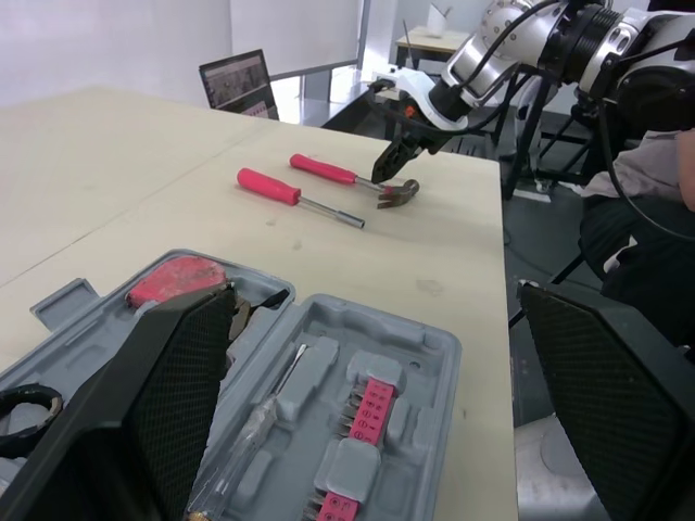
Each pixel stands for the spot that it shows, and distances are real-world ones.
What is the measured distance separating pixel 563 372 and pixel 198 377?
0.070 meters

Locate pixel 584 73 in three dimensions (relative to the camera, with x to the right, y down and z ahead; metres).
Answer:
(0.198, -0.159, 0.351)

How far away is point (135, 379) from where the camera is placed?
0.199ft

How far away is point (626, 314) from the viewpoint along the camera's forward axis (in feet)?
0.237

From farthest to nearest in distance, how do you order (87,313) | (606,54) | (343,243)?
(343,243)
(606,54)
(87,313)

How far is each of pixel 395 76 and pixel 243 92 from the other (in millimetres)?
685

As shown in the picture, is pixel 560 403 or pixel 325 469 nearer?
pixel 560 403

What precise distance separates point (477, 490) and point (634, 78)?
31.3 centimetres

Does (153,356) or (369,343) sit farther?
(369,343)

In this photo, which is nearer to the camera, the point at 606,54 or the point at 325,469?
the point at 325,469

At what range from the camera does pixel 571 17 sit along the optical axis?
345 millimetres

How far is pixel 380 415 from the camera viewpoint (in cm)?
23.9

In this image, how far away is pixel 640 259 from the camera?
771 mm

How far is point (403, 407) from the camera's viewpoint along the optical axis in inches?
9.73

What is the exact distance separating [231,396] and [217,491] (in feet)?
0.171

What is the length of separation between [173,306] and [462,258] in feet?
1.233

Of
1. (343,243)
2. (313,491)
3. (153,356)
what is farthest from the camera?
(343,243)

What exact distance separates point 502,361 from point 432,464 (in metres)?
0.118

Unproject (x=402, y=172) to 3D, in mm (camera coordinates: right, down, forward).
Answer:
(76, -127, 600)

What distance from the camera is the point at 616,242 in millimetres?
876

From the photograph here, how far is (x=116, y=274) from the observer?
355mm

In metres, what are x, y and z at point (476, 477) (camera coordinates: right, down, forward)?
(0.071, 0.119, 0.234)

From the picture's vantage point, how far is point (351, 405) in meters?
0.249
